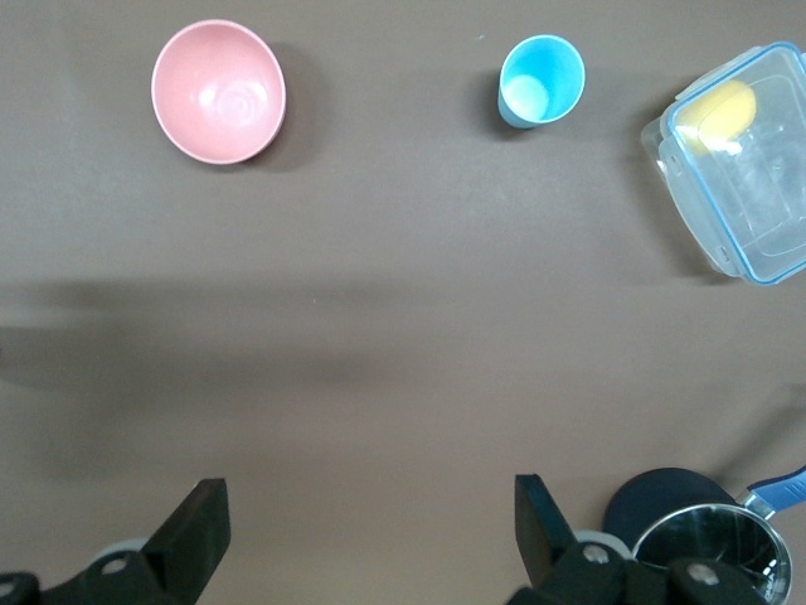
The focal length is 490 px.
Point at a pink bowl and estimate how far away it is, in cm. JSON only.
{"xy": [217, 81], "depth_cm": 50.6}
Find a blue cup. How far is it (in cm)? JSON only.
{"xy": [542, 82], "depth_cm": 50.8}
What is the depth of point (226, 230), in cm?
55.0
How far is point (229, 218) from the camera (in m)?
0.548
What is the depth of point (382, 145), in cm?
53.0
